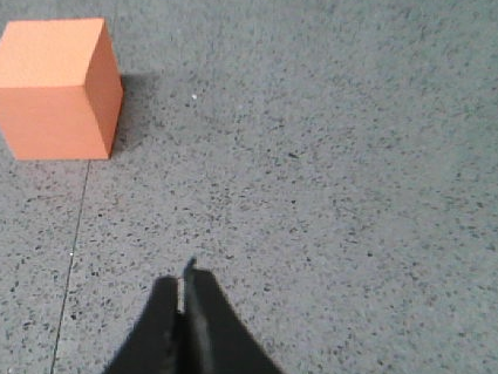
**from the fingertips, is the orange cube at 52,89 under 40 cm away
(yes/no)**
yes

